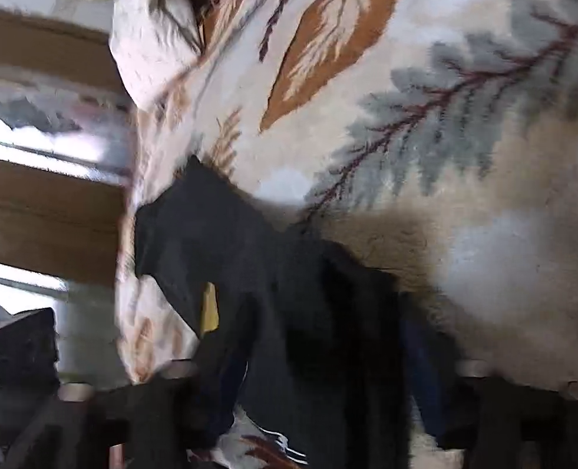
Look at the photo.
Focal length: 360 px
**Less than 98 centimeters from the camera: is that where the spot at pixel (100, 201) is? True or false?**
False.

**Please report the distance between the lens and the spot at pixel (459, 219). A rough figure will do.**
It's 11 centimeters away.

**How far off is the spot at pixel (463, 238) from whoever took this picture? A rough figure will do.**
Depth: 11 centimeters.

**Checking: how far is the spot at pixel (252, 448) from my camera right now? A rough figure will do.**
The camera is 21 centimeters from the spot at pixel (252, 448).

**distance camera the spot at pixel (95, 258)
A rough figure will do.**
It's roughly 131 centimeters from the lens.

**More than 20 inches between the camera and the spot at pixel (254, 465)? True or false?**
False.

